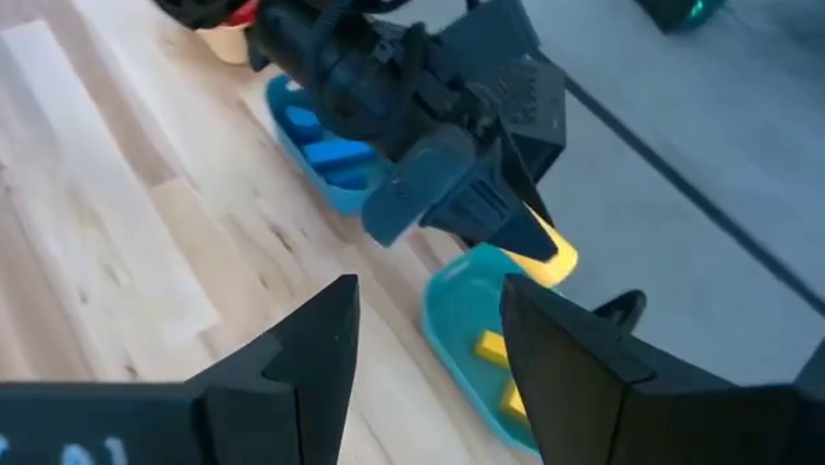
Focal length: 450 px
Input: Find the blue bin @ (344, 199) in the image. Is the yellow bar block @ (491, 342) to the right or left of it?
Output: right
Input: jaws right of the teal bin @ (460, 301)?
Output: No.
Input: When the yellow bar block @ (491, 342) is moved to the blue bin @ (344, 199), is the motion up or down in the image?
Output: up
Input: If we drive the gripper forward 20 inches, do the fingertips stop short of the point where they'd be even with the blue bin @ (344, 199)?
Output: No.
